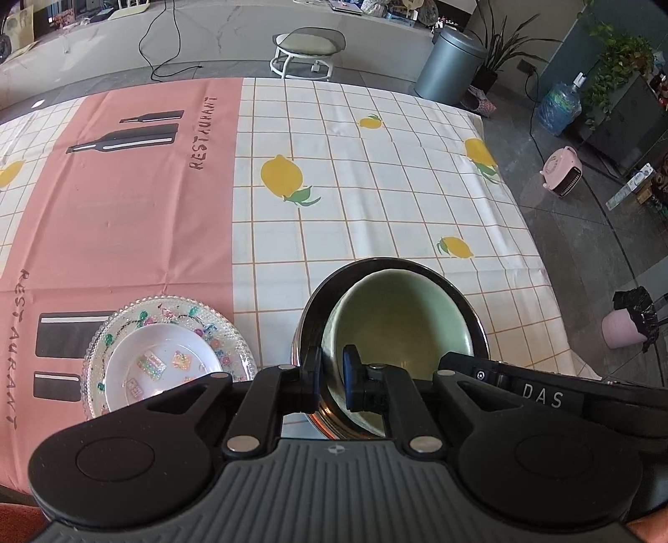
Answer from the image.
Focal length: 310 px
How far back from the lens is the white dish at (125,368)? Tell me briefly.
Its depth is about 190 mm.
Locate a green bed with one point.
I'd need a view that shows the green bed, and this one doesn't.
Give the pixel coordinates of a pink runner.
(125,201)
Please tell me the depth of pixel (551,119) as seen from the camera. Tell me briefly.
The camera is 1540 mm from pixel (551,119).
Pixel (236,123) and pixel (414,85): which of them is farther from the lens? Tell me briefly.
I think pixel (414,85).
I need the actual distance from pixel (213,196) to the green bowl at (401,309), not the on-screen one. Tell me briefly.
About 221 mm, straight-line.
